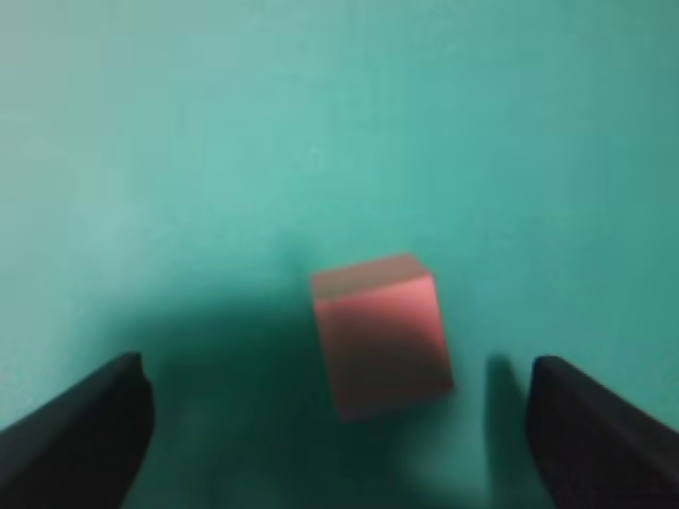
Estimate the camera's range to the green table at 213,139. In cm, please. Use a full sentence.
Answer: From the viewpoint of this photo, the green table at 213,139 is 14.2 centimetres away.
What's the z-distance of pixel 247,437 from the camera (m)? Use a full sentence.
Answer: The camera is separated from pixel 247,437 by 0.156 metres.
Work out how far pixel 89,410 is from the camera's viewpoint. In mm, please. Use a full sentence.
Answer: The estimated depth of pixel 89,410 from the camera is 92 millimetres.
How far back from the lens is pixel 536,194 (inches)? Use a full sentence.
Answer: In camera coordinates, pixel 536,194 has a depth of 5.9 inches.
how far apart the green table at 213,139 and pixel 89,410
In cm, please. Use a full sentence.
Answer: The Euclidean distance from the green table at 213,139 to pixel 89,410 measures 7.6 centimetres.
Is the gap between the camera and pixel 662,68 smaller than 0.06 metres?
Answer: no
